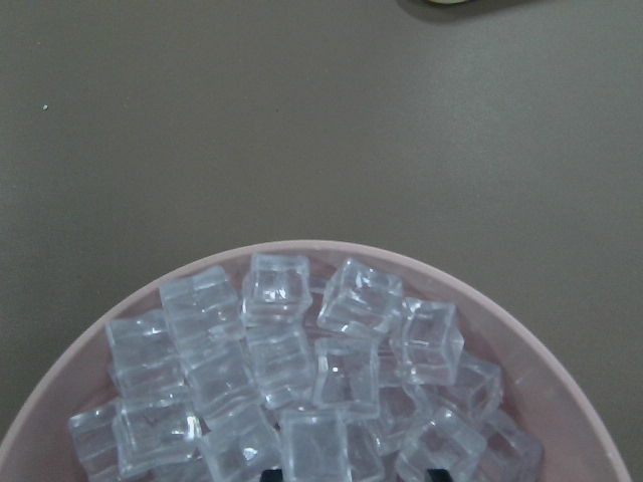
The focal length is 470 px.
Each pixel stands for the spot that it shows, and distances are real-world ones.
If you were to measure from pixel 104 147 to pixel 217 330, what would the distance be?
0.650 feet

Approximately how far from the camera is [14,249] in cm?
28.2

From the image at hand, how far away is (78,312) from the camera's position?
0.266 meters

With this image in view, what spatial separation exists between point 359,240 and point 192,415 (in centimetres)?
14.2

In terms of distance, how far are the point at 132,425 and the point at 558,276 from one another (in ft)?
0.719

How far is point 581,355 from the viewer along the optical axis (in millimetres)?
238

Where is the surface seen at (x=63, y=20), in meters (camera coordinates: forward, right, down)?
(0.346, -0.192, -0.166)

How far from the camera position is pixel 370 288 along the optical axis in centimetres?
16.5

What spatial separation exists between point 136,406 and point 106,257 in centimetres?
14.6

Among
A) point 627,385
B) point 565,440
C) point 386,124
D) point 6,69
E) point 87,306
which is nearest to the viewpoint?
point 565,440

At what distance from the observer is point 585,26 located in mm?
310

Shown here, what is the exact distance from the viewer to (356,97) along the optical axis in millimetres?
303

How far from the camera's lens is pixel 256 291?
0.542ft

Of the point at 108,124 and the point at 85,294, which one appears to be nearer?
the point at 85,294

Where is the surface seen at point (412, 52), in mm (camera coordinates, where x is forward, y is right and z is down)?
(312, 60, -128)

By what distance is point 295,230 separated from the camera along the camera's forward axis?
0.274m

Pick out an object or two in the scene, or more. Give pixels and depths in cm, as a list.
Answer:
- ice (276, 285): 16.6 cm

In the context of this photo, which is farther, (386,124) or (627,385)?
(386,124)
